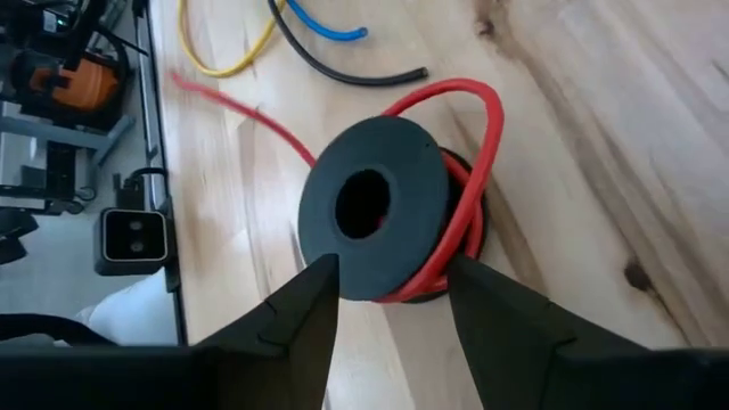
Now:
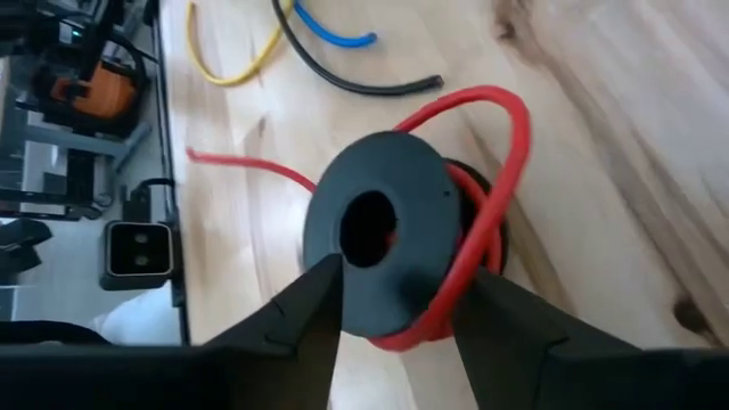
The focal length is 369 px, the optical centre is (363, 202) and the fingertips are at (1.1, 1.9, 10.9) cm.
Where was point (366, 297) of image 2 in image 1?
[360, 267]
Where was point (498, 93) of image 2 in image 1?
[474, 85]
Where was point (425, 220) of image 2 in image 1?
[413, 193]
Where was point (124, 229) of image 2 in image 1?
[119, 216]
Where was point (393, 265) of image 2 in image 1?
[384, 238]
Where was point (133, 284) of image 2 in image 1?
[129, 269]
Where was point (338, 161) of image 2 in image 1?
[335, 142]
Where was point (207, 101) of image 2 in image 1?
[200, 92]
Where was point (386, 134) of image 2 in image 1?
[378, 118]
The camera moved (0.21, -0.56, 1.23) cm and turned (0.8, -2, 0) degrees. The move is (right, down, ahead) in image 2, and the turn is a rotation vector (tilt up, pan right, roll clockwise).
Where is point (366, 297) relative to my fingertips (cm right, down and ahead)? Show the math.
Same point in image 1: (360, 267)
Lens distortion: small
Without the rotation = (360, 267) rotated by (-0.8, 2, 0) degrees = (373, 272)
Disparity in y = 272 - 297 = -25 px
Pixels from centre = 272 - 202 = 70 px
Depth = (focal length × move down - pixels from centre × move ahead) / disparity = (369 × (-0.56) - 70 × 1.23) / (-25) = (-206.64 - 86.1) / (-25) = -292.74 / (-25) = 11.7 cm
Right of the camera = (x - centre x) × depth / focal length = (366 - 363) × 11.7 / 369 = 0.1 cm
Down from the camera = (y - centre y) × depth / focal length = (297 - 202) × 11.7 / 369 = 3.0 cm
Offset = (right, down, depth) - fingertips = (0.1, 3.0, 11.7) - (1.1, 1.9, 10.9) = (-1.0, 1.1, 0.8) cm
Between the fingers? maybe
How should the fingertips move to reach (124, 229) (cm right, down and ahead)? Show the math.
Same point in image 1: (119, 216)
Lens distortion: small
Without the rotation = (119, 216) rotated by (-0.8, 2, 0) degrees = (137, 221)
Disparity in x = 137 - 124 = 13 px
Pixels from centre = 137 - 363 = -226 px
Depth = (focal length × move right - pixels from centre × move ahead) / disparity = (369 × 0.21 - (-226) × 1.23) / 13 = (77.49 - (-277.98)) / 13 = 355.47 / 13 = 27.3 cm
Right of the camera ≈ -17.8 cm
Down from the camera ≈ 2.1 cm
Offset = (right, down, depth) - fingertips = (-17.8, 2.1, 27.3) - (1.1, 1.9, 10.9) = (-18.9, 0.2, 16.4) cm
Between the fingers? no
